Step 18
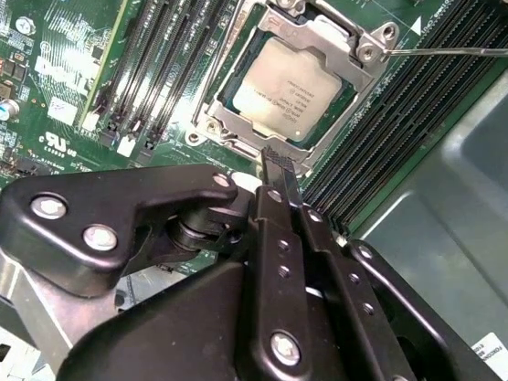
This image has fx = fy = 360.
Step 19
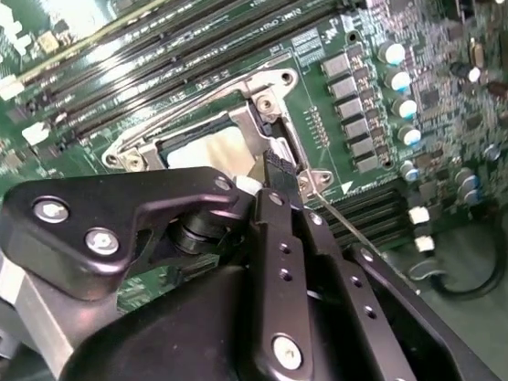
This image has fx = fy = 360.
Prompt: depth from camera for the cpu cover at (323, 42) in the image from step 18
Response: 16.6 cm.

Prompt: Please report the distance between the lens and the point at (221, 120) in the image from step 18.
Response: 18.5 cm.

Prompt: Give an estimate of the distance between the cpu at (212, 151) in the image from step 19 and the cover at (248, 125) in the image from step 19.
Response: 2.1 cm.

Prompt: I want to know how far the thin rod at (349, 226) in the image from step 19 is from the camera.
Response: 20.1 cm.

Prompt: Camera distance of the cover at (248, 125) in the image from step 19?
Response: 16.1 cm.

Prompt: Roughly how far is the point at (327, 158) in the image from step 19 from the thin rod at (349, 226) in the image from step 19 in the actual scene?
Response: 4.3 cm.

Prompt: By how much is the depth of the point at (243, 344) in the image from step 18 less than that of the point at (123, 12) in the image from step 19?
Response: 8.0 cm.

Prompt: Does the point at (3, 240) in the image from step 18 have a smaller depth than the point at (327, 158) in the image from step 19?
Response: Yep.

